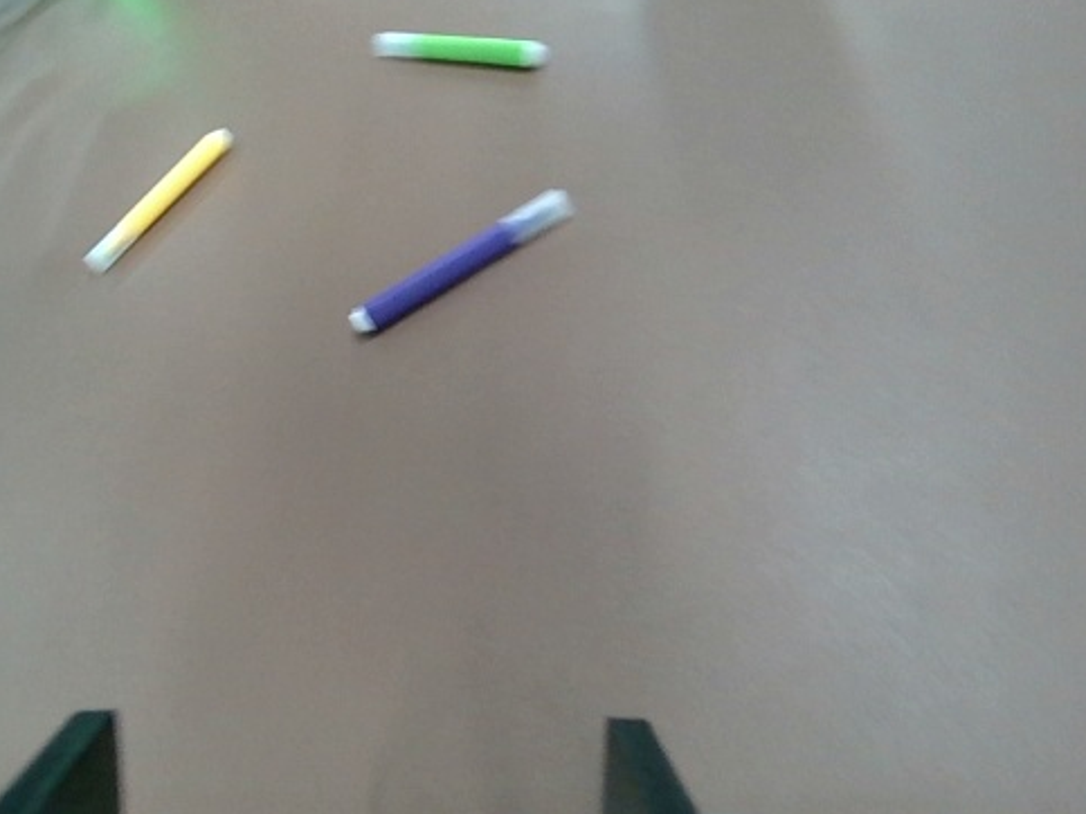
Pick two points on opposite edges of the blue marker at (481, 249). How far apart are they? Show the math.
Physical size: about 13.7 cm
Opposite edges: (353, 328), (568, 197)
Size in pixels = sqrt((568 - 353)^2 + (328 - 197)^2) = 252 px
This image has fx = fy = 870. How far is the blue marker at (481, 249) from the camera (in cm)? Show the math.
Depth = focal length * physical size / size in pixels = 870 * 13.7 / 252 = 47.3 cm
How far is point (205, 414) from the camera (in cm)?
48.5
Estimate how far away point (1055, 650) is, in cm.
28.9
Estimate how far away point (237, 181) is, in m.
0.602
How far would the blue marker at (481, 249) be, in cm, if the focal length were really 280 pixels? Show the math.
Depth = focal length * physical size / size in pixels = 280 * 13.7 / 252 = 15.2 cm
